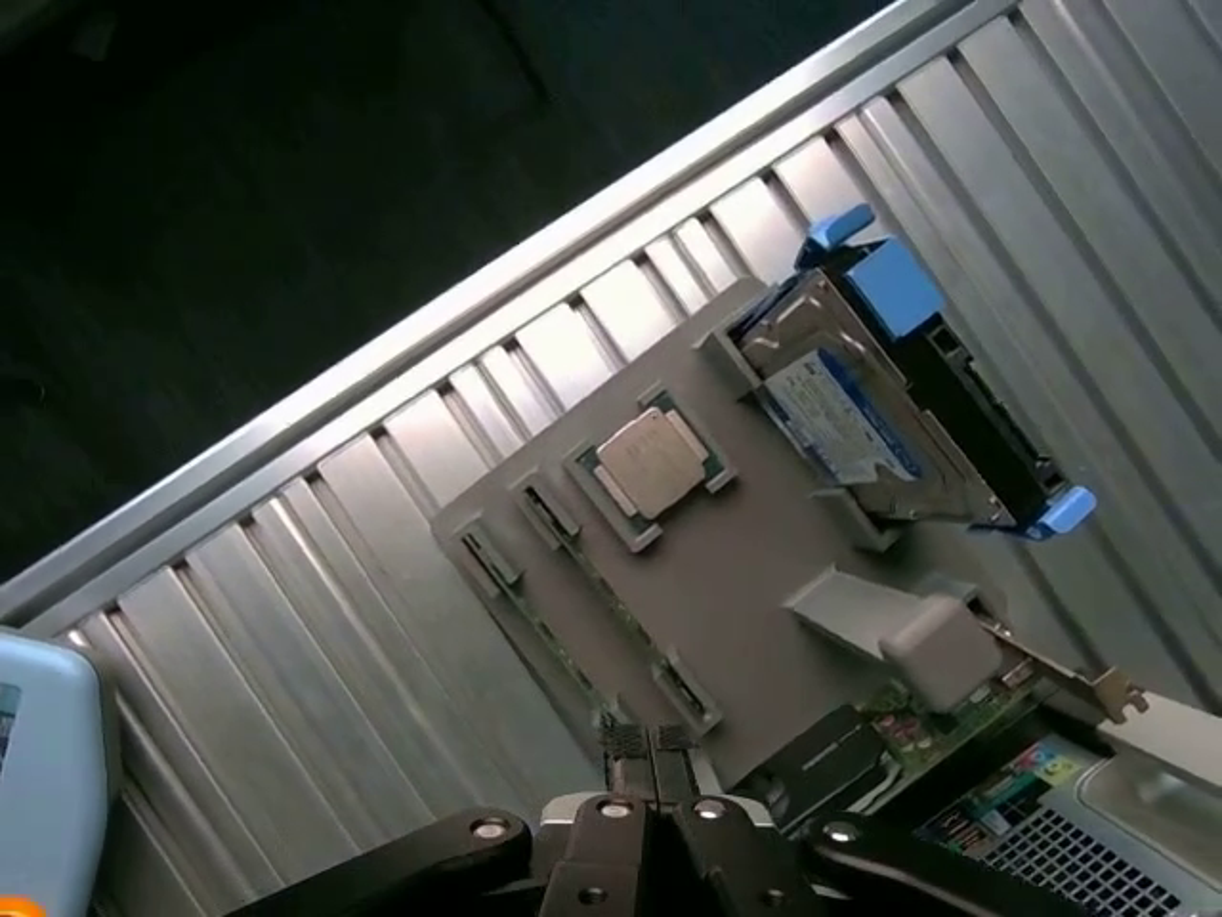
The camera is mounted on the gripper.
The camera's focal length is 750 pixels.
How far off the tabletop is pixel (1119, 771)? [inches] around 2.6 inches
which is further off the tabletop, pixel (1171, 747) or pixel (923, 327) pixel (923, 327)
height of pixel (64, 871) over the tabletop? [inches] around 1.6 inches
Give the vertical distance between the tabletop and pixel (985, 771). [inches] around 0.7 inches
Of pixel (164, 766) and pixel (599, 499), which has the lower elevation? pixel (164, 766)
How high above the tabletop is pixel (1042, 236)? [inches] around 0.0 inches
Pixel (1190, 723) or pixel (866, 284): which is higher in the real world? pixel (866, 284)
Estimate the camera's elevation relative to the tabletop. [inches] around 15.1 inches
